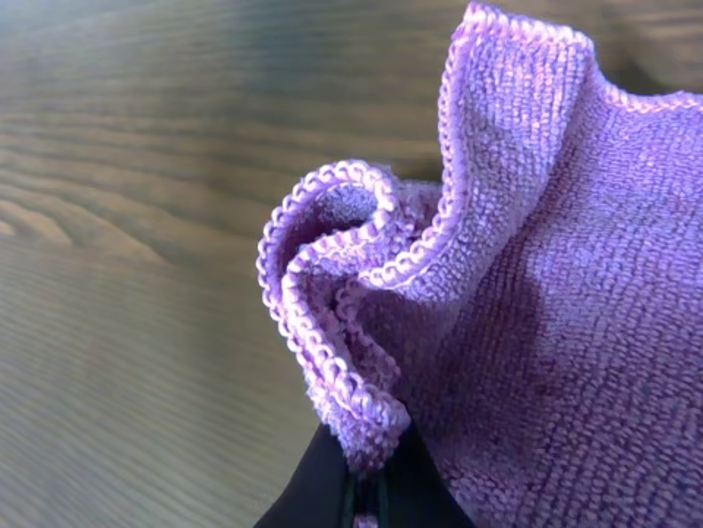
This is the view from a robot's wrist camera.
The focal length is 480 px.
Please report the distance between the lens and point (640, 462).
10.1 centimetres
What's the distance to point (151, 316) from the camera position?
20.8 centimetres
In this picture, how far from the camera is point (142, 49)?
25.7 centimetres
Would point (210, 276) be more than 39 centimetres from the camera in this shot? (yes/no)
No
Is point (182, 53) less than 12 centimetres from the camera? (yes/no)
No
